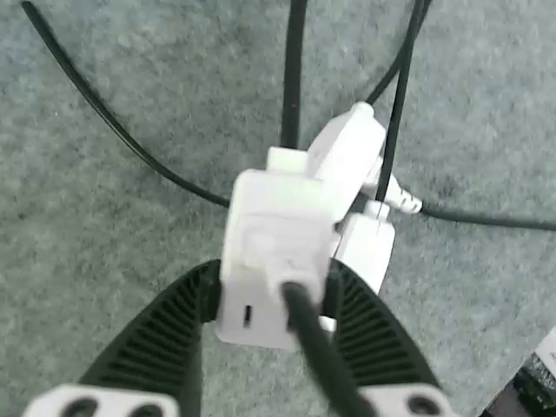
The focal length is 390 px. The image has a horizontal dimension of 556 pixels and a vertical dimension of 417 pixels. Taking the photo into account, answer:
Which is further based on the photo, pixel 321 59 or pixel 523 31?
pixel 523 31

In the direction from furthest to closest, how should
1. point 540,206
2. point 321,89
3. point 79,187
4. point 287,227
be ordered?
point 540,206
point 321,89
point 79,187
point 287,227

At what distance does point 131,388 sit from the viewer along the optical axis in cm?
7.6

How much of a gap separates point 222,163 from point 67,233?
0.071 meters

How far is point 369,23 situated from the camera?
20.4 centimetres

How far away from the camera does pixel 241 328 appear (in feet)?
0.375

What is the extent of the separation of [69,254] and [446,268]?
17.8 centimetres

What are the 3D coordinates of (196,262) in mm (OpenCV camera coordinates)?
(-40, 24, 174)

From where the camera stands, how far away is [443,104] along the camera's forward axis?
211mm

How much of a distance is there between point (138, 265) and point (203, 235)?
0.098ft

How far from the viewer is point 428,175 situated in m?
0.205

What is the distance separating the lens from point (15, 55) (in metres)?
0.161

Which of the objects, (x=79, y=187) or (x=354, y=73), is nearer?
(x=79, y=187)

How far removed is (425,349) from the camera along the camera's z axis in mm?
198

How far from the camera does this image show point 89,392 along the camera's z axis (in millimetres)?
72

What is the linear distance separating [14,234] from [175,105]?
8.4cm

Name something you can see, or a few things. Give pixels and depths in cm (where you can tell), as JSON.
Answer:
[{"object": "white outlet block", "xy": [278, 261], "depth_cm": 10.8}, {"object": "black cord", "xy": [314, 352]}]

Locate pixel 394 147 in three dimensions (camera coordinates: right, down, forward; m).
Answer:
(0.054, -0.030, 0.194)
